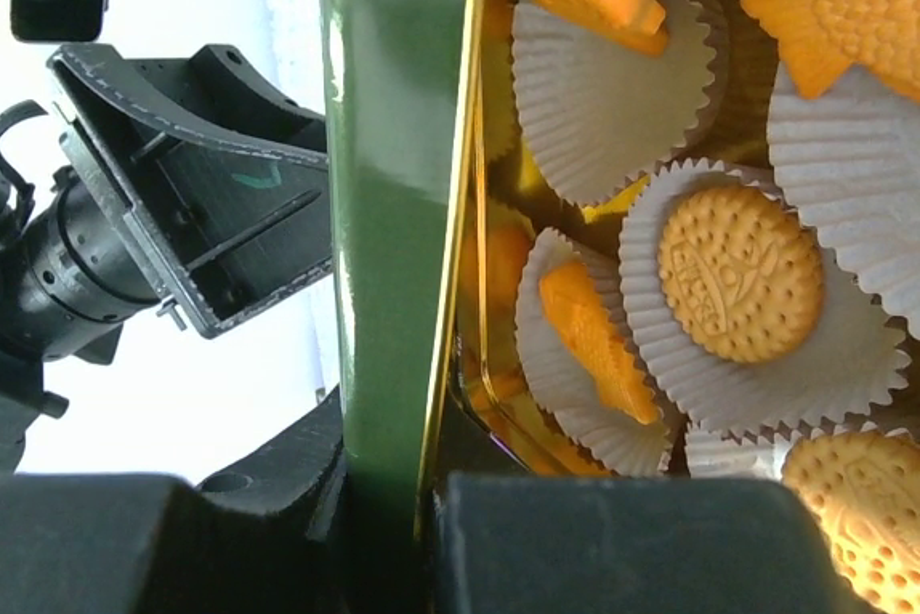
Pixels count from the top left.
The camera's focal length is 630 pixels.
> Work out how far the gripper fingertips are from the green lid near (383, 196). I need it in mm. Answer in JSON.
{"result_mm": 83}
